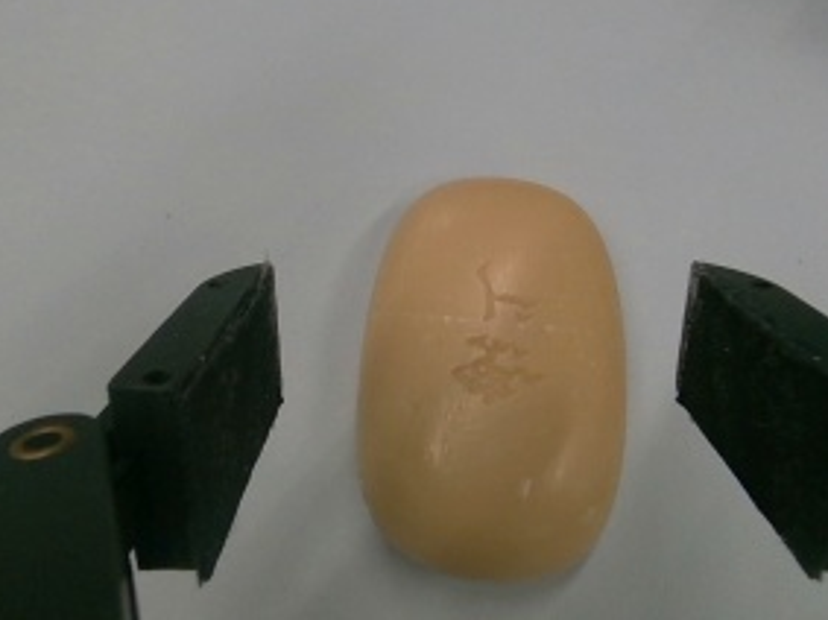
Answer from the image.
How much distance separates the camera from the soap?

5.1 inches, roughly.

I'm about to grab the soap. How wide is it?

Looks like 2.2 inches.

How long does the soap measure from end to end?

Around 3.5 inches long.

